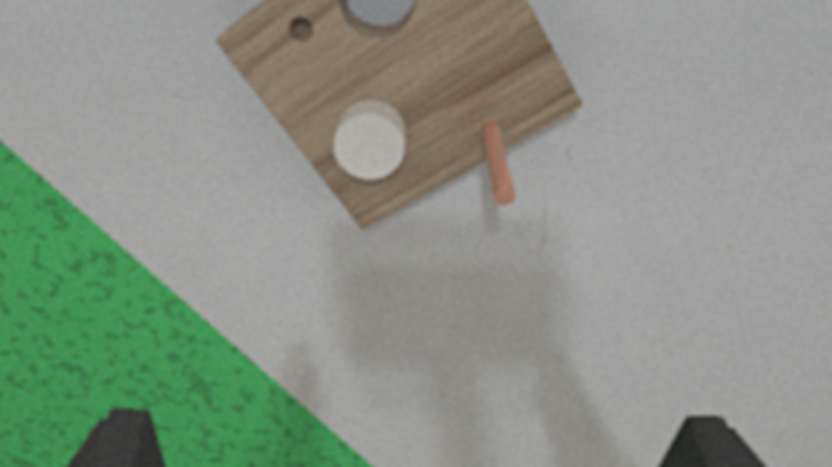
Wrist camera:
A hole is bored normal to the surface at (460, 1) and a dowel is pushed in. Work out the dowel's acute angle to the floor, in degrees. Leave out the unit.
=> 90
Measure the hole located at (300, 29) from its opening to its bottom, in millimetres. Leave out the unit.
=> 7
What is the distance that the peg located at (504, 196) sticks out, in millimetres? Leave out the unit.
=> 44
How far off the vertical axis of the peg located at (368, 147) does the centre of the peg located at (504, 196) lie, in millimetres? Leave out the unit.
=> 37
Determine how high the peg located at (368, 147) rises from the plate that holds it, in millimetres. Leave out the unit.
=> 11
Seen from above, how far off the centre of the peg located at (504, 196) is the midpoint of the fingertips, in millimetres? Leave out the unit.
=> 23
